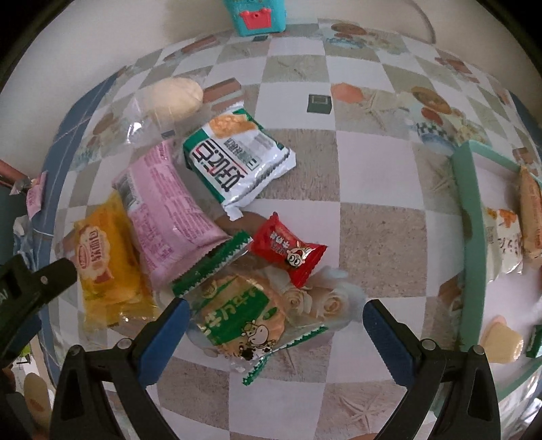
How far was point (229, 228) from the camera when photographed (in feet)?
0.442

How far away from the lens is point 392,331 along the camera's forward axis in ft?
0.232

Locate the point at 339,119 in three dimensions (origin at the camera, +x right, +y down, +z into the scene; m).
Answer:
(0.051, -0.094, 0.139)

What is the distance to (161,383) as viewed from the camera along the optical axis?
12.0 centimetres

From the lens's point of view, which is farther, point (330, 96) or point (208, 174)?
point (330, 96)

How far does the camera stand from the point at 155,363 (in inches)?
2.46

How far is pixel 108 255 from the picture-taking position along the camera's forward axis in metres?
0.101

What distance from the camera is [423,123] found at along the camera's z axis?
0.129 m

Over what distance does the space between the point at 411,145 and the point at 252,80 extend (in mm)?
157

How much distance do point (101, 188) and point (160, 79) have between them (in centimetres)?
16.8

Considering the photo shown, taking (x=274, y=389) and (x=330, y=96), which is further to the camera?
(x=330, y=96)

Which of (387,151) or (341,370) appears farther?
(387,151)

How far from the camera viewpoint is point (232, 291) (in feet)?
0.345

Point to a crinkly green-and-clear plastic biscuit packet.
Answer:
(242, 320)

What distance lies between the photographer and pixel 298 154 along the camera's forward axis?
138 millimetres

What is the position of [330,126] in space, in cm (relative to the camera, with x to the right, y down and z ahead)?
(4.2, -8.6, 13.9)

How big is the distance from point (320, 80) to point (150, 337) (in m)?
0.226
